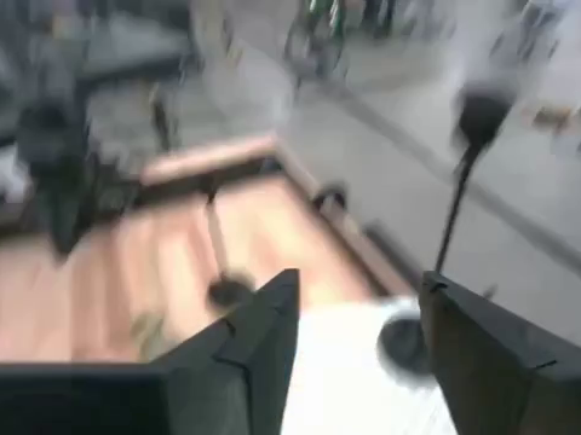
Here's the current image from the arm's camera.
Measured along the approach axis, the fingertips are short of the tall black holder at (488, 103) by 6 inches.
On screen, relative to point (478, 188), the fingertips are lower.
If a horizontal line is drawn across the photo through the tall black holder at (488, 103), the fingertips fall below it.
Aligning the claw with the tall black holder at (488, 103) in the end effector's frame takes 3 inches right and 2 inches up.
